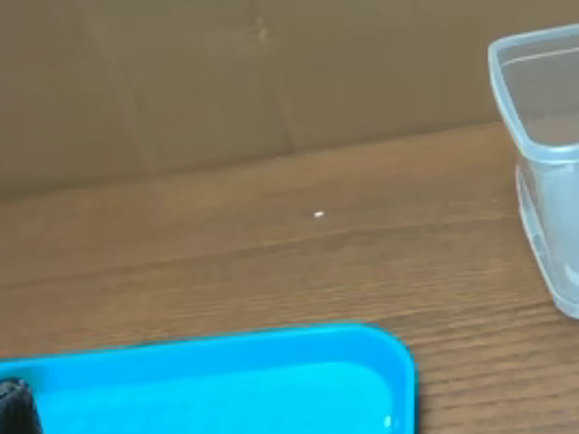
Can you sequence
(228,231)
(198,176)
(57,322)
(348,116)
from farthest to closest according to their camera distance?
1. (198,176)
2. (348,116)
3. (228,231)
4. (57,322)

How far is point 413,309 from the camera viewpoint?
417 mm

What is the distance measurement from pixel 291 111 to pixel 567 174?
1.168ft

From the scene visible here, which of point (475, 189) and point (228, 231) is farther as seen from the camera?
point (228, 231)

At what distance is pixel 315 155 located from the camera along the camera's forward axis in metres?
0.646

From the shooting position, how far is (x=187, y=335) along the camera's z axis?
0.458m

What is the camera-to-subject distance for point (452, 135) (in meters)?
0.608

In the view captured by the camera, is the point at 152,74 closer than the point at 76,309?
No

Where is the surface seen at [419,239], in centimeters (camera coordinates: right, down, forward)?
(9.0, 1.5, 48.0)

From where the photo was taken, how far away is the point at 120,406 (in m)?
0.409

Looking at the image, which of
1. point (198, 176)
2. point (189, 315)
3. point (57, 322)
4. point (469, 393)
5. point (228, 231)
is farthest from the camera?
point (198, 176)

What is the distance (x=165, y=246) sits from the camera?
1.864 feet

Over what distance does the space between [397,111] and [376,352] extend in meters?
0.303

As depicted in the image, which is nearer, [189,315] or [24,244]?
[189,315]

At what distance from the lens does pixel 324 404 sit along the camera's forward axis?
0.366 meters

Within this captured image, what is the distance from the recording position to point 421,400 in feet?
1.163

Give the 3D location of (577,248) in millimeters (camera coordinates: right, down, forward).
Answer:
(147, 16, 347)

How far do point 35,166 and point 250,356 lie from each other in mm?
411

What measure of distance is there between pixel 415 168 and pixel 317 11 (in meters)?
0.156

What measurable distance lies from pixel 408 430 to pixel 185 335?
185 mm

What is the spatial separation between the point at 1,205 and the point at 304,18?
1.195ft

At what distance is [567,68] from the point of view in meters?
0.462

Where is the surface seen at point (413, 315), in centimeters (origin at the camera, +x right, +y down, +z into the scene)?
(7.3, 5.7, 41.3)
